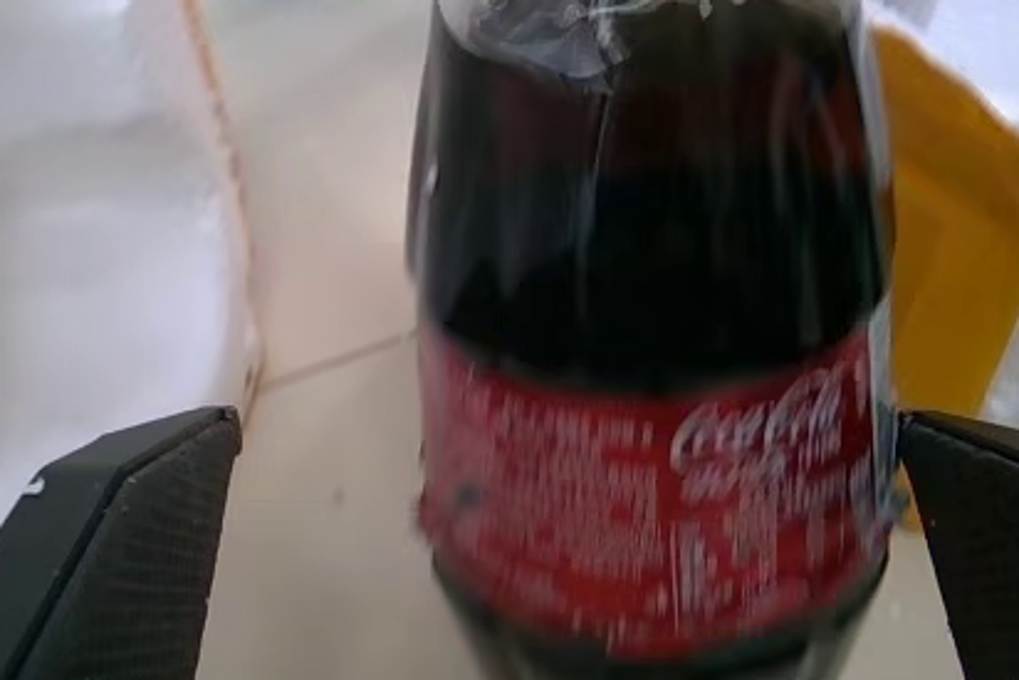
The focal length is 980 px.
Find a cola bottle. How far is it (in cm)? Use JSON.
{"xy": [654, 186], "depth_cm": 8.2}
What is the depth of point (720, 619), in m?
0.094
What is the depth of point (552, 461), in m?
0.090
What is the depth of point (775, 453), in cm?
8.9
